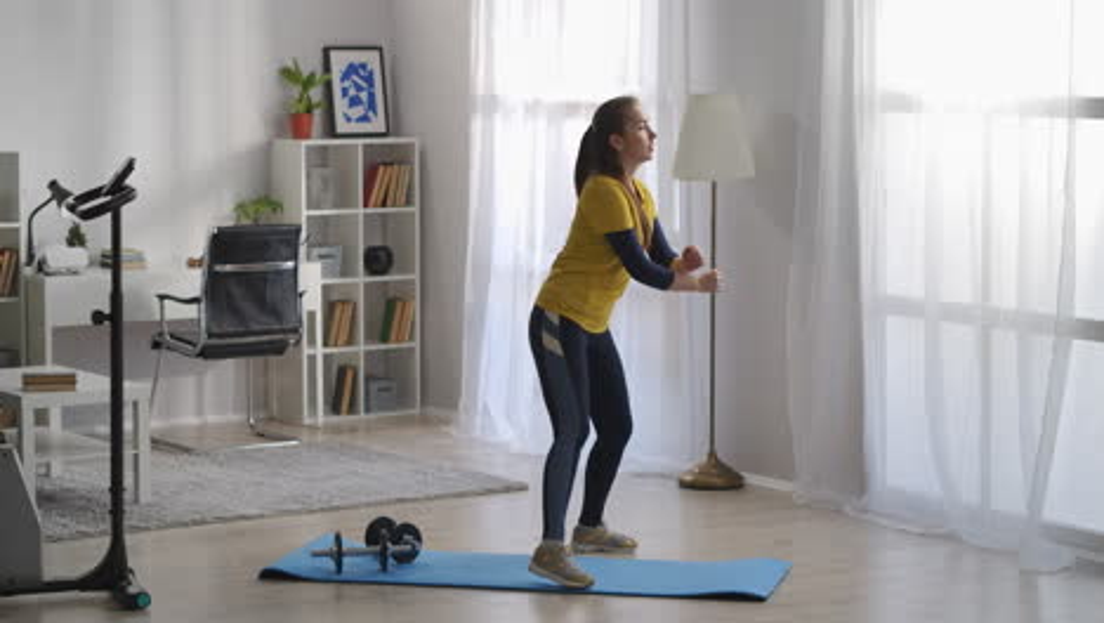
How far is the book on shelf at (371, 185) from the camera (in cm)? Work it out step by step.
Edges: (374, 164), (369, 208)
Real size ≈ 20.5 cm
Apparent size = √((374 - 369)² + (208 - 164)²) = 44 px
Focal length ≈ 1970 px
Distance = focal length × real size / apparent size = 1970 × 20.5 / 44 = 917.8 cm
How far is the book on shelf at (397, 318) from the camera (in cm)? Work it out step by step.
Edges: (401, 298), (396, 342)
Real size ≈ 20.8 cm
Apparent size = √((401 - 396)² + (342 - 298)²) = 44 px
Distance = focal length × real size / apparent size = 1970 × 20.8 / 44 = 931.3 cm
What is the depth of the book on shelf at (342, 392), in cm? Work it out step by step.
Edges: (348, 363), (342, 415)
Real size ≈ 24.1 cm
Apparent size = √((348 - 342)² + (415 - 363)²) = 52 px
Distance = focal length × real size / apparent size = 1970 × 24.1 / 52 = 913.0 cm
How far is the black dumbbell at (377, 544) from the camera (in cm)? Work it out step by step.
Edges: (317, 557), (414, 523)
Real size ≈ 29.9 cm
Apparent size = √((414 - 317)² + (557 - 523)²) = 103 px
Distance = focal length × real size / apparent size = 1970 × 29.9 / 103 = 571.9 cm
